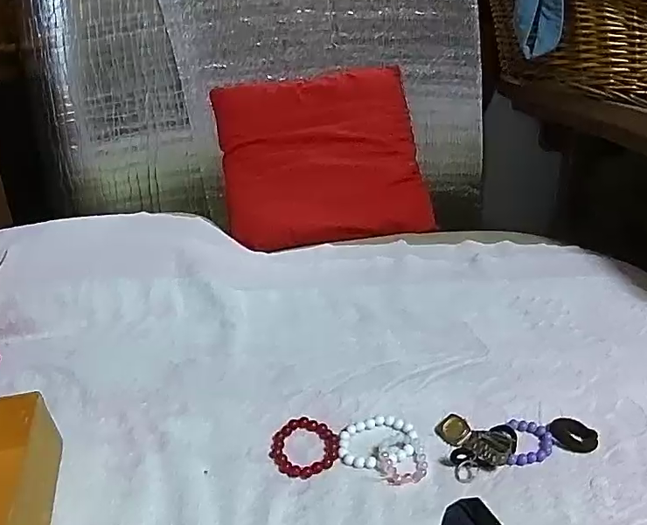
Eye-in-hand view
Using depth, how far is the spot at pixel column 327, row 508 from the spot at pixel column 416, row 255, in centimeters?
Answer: 52.3
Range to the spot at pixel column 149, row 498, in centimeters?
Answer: 38.3
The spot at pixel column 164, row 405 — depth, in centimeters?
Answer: 49.7
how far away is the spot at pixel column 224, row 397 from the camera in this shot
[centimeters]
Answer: 50.8
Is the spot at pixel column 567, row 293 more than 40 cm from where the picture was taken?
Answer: Yes
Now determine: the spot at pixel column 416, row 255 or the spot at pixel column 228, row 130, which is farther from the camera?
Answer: spot at pixel column 228, row 130
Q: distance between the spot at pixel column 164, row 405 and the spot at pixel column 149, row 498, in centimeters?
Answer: 12.5
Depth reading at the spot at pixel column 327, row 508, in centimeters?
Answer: 37.4
